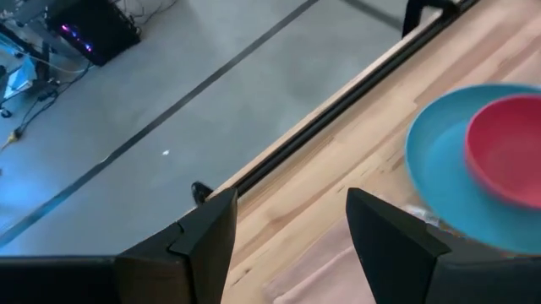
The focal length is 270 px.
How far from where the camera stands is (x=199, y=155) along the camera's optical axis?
5.675ft

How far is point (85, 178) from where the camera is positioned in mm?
1989

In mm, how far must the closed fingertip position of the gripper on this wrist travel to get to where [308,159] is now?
394

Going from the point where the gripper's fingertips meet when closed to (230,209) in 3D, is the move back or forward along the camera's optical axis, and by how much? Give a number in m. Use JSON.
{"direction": "back", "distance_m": 0.021}

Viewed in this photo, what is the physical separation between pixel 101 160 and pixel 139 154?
0.35 meters

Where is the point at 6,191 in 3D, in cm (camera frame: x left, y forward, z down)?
(220.3, 224.2, 30.6)

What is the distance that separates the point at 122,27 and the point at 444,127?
8.962ft

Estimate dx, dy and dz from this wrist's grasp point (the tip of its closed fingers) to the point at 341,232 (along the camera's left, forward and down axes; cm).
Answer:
(-9.5, 30.9, 10.1)

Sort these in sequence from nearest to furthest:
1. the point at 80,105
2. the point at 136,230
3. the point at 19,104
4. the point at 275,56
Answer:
the point at 136,230 < the point at 275,56 < the point at 80,105 < the point at 19,104

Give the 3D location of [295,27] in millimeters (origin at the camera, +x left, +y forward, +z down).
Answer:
(-162, 1946, -906)

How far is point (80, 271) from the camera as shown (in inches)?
1.35

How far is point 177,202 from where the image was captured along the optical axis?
1635mm

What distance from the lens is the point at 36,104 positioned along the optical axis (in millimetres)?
2630

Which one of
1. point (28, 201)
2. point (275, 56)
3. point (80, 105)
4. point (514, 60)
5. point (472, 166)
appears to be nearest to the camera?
point (472, 166)

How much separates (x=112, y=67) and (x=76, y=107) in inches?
18.97

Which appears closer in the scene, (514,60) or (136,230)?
(514,60)

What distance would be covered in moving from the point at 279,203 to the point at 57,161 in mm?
2439

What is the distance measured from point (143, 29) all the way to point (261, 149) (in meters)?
1.92

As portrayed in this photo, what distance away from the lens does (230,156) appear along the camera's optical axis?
5.414ft

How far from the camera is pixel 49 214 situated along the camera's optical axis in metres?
1.97

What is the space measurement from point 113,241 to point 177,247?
194.3 cm

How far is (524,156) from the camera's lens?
37.8 centimetres

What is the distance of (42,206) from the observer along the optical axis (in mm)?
2023

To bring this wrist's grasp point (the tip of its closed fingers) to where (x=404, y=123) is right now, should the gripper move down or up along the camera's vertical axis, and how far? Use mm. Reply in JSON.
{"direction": "up", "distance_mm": 72}

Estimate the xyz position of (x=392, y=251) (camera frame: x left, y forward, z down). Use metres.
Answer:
(-0.033, 0.075, 0.027)

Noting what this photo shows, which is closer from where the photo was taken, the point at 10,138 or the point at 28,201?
the point at 28,201
